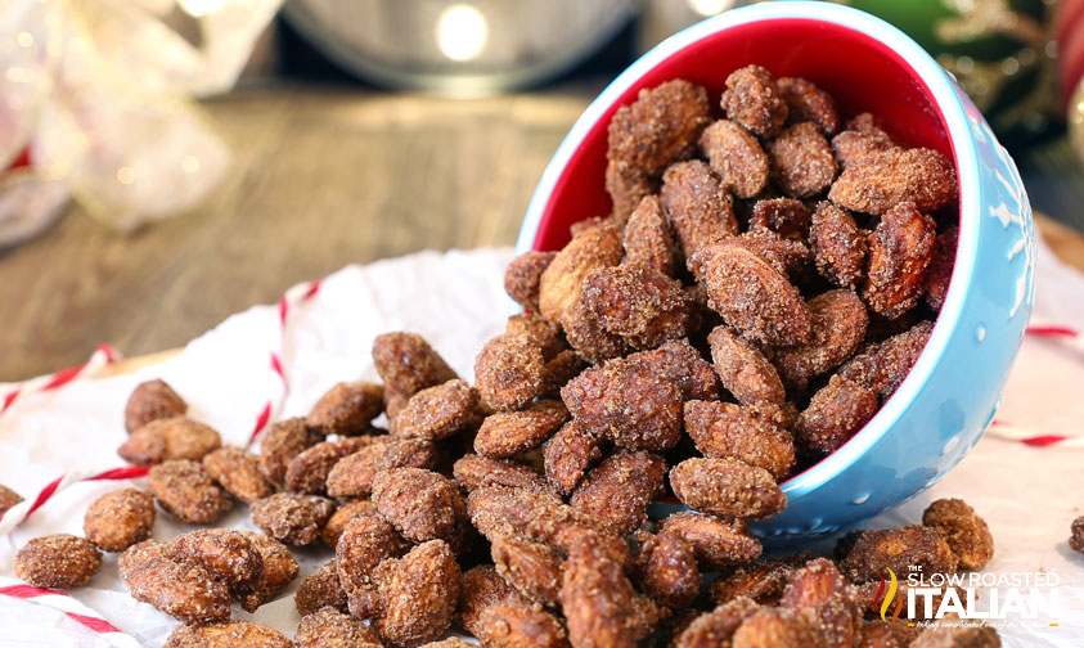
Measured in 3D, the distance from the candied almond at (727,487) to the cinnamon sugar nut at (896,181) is 2.9 inches.
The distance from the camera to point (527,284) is 14.0 inches.
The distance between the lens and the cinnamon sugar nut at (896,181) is 12.6 inches.
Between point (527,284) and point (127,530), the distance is 4.0 inches.
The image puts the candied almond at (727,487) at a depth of 11.8 inches.
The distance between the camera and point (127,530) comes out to 13.6 inches.
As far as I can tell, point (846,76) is 13.8 inches from the camera.
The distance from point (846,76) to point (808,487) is 3.9 inches.
